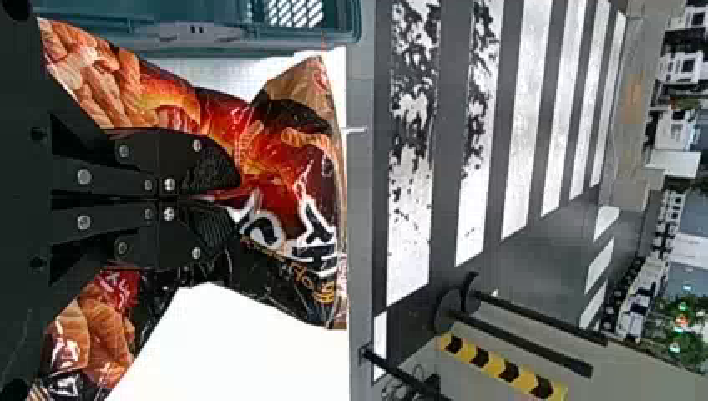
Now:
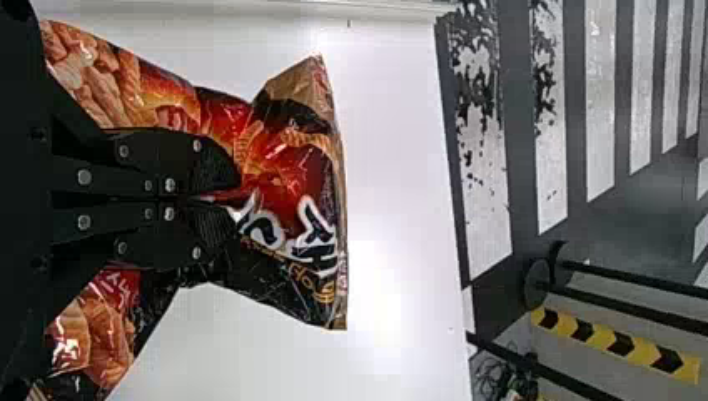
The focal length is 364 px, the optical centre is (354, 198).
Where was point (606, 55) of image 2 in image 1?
[532, 111]
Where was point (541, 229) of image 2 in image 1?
[458, 262]
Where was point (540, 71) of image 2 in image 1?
[472, 120]
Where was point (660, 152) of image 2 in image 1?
[568, 199]
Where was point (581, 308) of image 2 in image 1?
[481, 337]
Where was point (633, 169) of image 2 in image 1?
[544, 212]
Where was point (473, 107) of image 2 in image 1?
[407, 148]
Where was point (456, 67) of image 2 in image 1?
[396, 111]
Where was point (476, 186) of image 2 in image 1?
[402, 220]
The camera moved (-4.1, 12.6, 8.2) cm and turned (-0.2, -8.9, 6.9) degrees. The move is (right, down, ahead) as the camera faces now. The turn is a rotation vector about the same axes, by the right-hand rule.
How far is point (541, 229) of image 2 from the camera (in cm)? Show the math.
Same point in image 1: (458, 262)
Lens distortion: small
With the camera's turn undone = (458, 262) rotated by (0.2, 8.9, -6.9) degrees = (530, 247)
Disparity in y = 247 - 229 = 18 px
Pixels from centre = 247 - 198 = 49 px
Depth = (focal length * move down - pixels from centre * move ahead) / disparity = (364 * 12.6 - 49 * 8.2) / 18 = (4586.4 - 401.8) / 18 = 4184.6 / 18 = 232.5 cm
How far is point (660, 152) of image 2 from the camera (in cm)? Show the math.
Same point in image 1: (568, 199)
Lens distortion: small
With the camera's turn undone = (568, 199) rotated by (0.2, 8.9, -6.9) degrees = (651, 165)
Disparity in y = 165 - 152 = 13 px
Pixels from centre = 165 - 198 = -33 px
Depth = (focal length * move down - pixels from centre * move ahead) / disparity = (364 * 12.6 - (-33) * 8.2) / 13 = (4586.4 - (-270.6)) / 13 = 4857 / 13 = 373.6 cm
